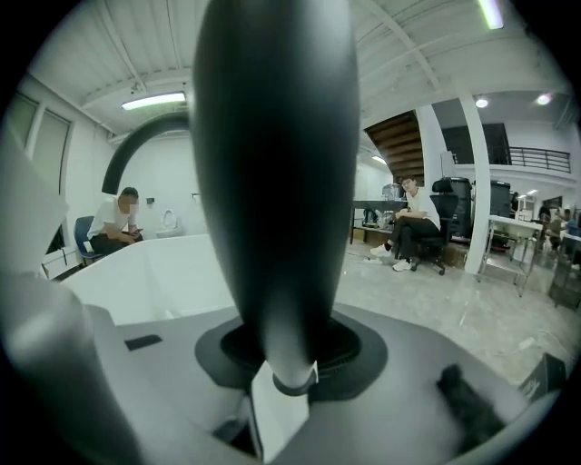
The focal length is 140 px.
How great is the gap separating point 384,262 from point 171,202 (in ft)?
14.30

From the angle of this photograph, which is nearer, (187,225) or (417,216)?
(417,216)

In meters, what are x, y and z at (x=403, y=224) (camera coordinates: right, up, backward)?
(1.359, 0.090, -1.424)

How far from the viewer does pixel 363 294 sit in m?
1.11

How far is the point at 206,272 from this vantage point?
745mm

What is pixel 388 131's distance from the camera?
245.5 cm

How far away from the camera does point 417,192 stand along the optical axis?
1.44 meters

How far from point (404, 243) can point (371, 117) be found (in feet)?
8.93

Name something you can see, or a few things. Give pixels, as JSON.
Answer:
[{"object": "dark handle", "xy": [271, 163]}]

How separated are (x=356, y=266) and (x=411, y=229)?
0.84m

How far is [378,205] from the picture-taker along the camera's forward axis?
6.932 feet

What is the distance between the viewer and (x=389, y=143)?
8.968 feet

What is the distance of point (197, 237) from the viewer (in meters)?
0.76

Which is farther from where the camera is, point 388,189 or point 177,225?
point 388,189

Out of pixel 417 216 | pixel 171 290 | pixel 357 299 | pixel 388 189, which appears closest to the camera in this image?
pixel 171 290

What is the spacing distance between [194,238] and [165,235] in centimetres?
235.4

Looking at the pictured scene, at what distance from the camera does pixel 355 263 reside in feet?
5.77

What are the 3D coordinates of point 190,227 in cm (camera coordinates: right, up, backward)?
(-244.5, 10.8, -280.9)
